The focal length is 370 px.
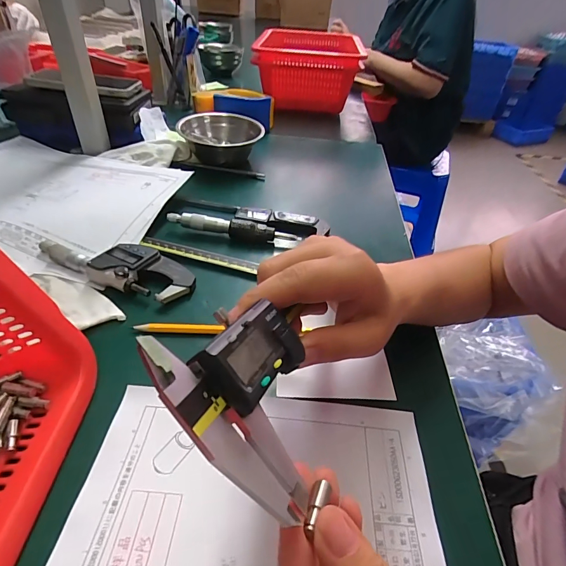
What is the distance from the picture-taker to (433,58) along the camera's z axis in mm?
923

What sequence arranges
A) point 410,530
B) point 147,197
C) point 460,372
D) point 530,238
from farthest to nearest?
point 460,372, point 147,197, point 530,238, point 410,530

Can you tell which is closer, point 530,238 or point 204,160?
point 530,238

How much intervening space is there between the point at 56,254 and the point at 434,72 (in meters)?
0.983

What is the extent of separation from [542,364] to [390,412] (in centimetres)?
42.1

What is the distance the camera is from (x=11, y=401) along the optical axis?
0.781 feet

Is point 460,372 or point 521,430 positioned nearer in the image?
point 521,430

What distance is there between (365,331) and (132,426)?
0.566ft

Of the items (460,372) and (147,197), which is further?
(460,372)

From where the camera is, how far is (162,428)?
9.94 inches

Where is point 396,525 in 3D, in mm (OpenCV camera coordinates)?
(66, 141, 214)

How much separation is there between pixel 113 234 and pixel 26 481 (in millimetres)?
252

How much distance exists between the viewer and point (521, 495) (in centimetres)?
33.4

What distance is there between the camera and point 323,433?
0.834 ft

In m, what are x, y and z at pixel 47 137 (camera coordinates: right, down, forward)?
(-0.351, -0.217, 0.548)

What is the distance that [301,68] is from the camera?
2.201 feet

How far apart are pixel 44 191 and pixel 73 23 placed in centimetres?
19.8

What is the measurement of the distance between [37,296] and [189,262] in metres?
0.160

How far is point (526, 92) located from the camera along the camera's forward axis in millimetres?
2230

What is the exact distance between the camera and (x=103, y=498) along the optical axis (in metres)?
0.218

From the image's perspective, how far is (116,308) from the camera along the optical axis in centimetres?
32.4

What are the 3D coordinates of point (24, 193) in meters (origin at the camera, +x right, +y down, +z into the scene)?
(-0.309, -0.106, 0.439)

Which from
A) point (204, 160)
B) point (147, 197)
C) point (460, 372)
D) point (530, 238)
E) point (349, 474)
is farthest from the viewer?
point (460, 372)
